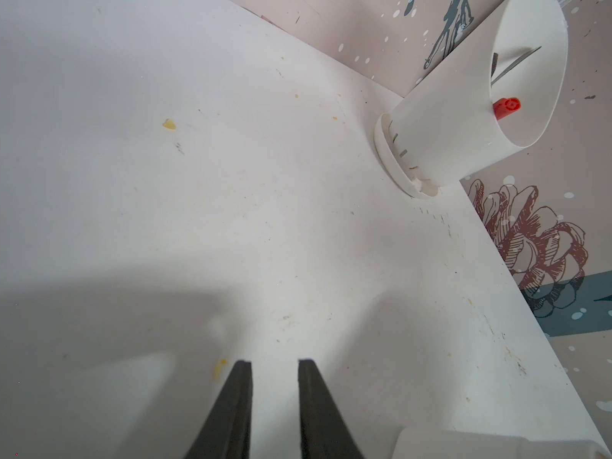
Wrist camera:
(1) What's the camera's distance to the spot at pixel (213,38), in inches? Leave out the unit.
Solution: 7.8
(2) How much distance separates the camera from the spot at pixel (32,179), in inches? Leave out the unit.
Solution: 3.5
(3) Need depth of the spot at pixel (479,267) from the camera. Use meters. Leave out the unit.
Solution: 0.400
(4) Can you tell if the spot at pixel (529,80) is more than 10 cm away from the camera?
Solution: yes
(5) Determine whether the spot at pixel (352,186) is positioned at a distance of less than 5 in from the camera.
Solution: no
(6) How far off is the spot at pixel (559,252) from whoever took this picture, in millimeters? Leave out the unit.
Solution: 525
